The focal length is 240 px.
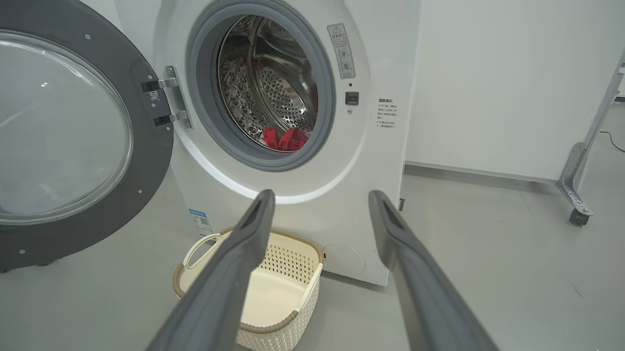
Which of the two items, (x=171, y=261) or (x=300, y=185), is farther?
(x=171, y=261)

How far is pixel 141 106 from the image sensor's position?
0.464 m

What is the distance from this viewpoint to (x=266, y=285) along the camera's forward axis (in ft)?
2.057

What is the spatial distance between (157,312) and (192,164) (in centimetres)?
37.7

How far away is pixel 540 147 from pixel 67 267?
160.4cm

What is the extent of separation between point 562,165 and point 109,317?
144.7 centimetres

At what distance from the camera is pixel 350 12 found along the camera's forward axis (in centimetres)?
33.5

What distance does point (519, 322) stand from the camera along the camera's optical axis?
49.5 cm

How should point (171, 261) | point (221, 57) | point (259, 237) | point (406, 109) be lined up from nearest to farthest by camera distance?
point (259, 237) → point (406, 109) → point (221, 57) → point (171, 261)

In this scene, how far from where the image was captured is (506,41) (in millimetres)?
692

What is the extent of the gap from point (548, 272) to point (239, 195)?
824mm

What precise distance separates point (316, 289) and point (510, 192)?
2.952 feet

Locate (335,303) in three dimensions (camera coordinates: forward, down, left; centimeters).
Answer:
(57.7, 26.8, -5.6)

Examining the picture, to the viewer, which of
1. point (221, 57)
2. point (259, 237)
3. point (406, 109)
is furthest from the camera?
point (221, 57)

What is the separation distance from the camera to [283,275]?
630mm

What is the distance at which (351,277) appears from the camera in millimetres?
608

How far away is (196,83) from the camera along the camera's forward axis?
49.9 centimetres

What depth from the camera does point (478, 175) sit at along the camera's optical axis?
1.036 meters

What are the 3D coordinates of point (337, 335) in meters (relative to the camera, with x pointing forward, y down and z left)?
(0.511, 0.308, -0.055)

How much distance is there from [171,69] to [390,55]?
17.58 inches

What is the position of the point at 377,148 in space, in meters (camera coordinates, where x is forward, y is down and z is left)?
(0.410, -0.079, -0.113)

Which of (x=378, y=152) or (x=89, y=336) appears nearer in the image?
(x=378, y=152)
